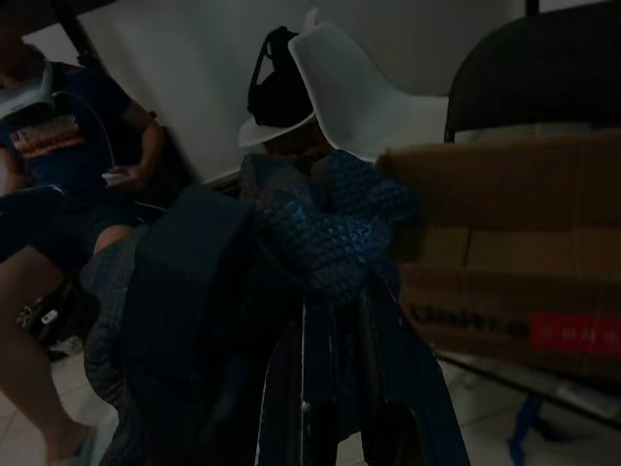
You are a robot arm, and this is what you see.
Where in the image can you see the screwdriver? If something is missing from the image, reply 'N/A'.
N/A

